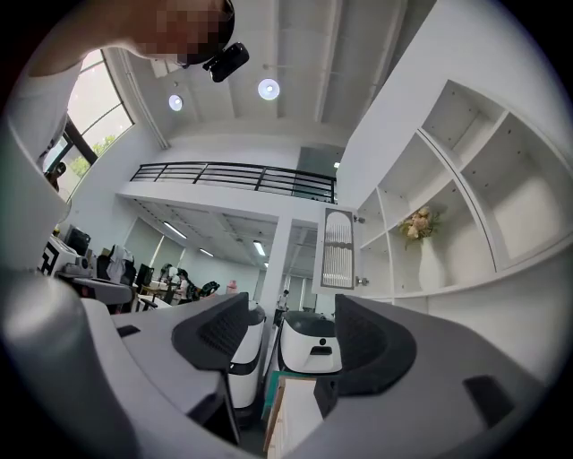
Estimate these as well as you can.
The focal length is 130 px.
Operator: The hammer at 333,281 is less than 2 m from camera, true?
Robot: I can't find the hammer in this picture.
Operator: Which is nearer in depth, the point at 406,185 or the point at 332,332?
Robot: The point at 406,185 is in front.
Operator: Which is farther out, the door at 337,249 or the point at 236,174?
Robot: the point at 236,174
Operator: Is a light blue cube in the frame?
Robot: Nope.
